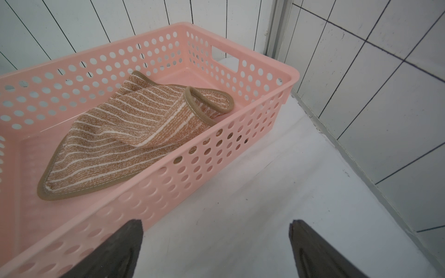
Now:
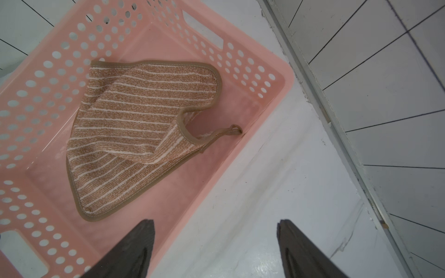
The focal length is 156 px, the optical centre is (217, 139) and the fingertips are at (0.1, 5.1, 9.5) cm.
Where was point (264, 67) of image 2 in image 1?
[272, 73]
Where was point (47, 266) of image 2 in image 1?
out of view
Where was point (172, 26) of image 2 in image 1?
[202, 65]
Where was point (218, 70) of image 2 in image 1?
[232, 96]
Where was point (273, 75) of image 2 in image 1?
[279, 78]
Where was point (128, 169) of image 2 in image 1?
[117, 154]
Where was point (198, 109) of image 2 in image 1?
[207, 103]
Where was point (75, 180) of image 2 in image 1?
[60, 154]
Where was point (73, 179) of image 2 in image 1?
[59, 152]
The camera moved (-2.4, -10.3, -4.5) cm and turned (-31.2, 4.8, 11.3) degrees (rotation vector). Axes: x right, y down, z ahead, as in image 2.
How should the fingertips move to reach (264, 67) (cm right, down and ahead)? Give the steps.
Match in image 1: (272, 73)
Lens distortion: small
With the camera's turn undone = (272, 73) rotated by (31.2, -4.8, -11.3) degrees = (252, -88)
Disparity in y = -88 - 67 = -155 px
Pixels from centre = -88 - 139 = -227 px
Depth = (focal length * move down - pixels from centre * move ahead) / disparity = (156 * (-10.3) - (-227) * (-4.5)) / (-155) = (-1606.8 - 1021.5) / (-155) = -2628.3 / (-155) = 17.0 cm
Right of the camera: about 5.1 cm
Down from the camera: about -7.2 cm
From the fingertips = (right, down, depth) - fingertips = (5.1, -7.2, 17.0) - (0.1, 5.1, 9.5) = (5.0, -12.3, 7.5) cm
Would closing now pinch that exact spot? no
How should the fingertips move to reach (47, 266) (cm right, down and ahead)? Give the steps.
Match in image 1: out of view, so can't triangulate
Depth: about 17.7 cm
Right of the camera: about -19.4 cm
Down from the camera: about 13.5 cm
From the fingertips = (right, down, depth) - fingertips = (-19.4, 13.5, 17.7) - (0.1, 5.1, 9.5) = (-19.5, 8.4, 8.2) cm
Would closing now pinch that exact spot? no
